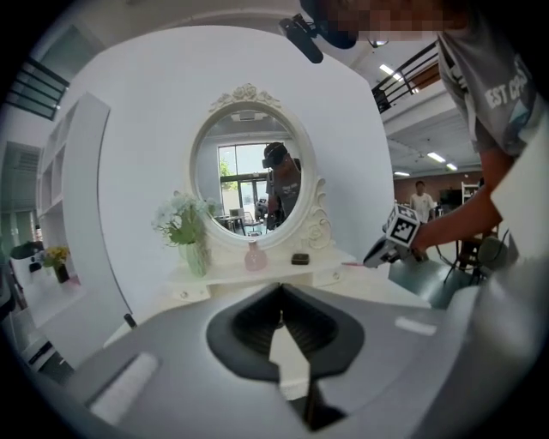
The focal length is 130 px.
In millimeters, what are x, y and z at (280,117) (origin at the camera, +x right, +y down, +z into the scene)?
(18, -443, 470)

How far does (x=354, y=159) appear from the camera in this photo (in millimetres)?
598

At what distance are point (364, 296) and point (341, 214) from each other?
390 millimetres

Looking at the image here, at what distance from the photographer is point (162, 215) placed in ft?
0.960

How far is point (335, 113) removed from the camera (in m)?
0.548

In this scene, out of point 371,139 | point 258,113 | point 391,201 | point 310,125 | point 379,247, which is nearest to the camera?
point 379,247

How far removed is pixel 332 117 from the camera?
0.547 meters

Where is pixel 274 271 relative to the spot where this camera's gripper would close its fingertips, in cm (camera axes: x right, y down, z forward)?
(-1.4, 13.0, 33.1)

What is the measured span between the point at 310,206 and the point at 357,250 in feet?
1.391

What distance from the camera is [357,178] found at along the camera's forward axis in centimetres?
61.2

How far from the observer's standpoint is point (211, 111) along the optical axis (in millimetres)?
406

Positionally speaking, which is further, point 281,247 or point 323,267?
point 281,247

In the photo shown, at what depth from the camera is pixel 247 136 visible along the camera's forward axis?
49.0 centimetres

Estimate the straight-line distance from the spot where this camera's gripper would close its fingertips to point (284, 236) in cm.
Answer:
41.0

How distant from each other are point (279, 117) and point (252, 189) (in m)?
0.337

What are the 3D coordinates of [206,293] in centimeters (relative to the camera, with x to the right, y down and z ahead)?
(-25.5, 26.8, 39.8)

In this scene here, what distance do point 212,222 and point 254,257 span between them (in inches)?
8.72

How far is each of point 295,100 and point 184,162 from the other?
0.586m

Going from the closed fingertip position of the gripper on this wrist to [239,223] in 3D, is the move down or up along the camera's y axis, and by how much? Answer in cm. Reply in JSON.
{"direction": "up", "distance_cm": 3.9}

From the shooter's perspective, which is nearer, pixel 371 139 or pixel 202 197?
pixel 202 197

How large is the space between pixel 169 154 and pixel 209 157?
0.199 m

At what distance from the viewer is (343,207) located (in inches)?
24.15

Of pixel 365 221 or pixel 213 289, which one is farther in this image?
pixel 365 221

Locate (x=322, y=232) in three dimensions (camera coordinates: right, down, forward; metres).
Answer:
(0.200, 0.057, 0.551)

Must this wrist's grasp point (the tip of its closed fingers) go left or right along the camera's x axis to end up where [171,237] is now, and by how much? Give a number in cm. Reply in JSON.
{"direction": "left", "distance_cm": 33.0}

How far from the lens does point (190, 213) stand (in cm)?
37.4

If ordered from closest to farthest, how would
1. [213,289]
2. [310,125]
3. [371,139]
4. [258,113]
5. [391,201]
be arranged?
[213,289]
[258,113]
[310,125]
[371,139]
[391,201]
